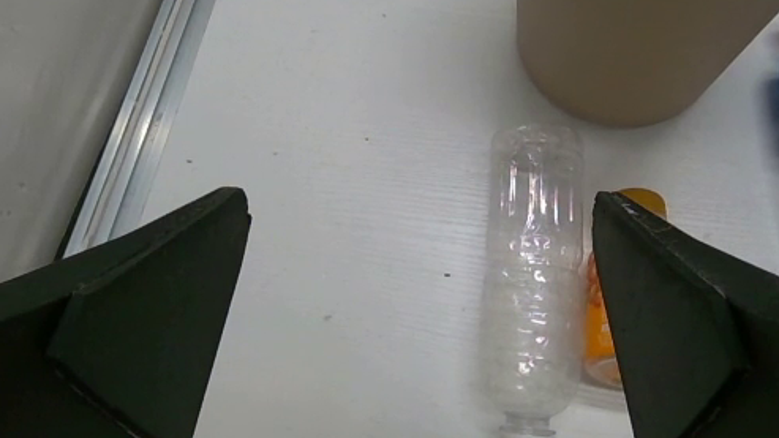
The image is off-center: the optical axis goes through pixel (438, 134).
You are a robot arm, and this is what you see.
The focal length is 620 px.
<question>What translation vector, in mm, points from the camera to the orange bottle? Axes: x forward, y left, z up.</question>
<answer>(358, -93, -125)</answer>
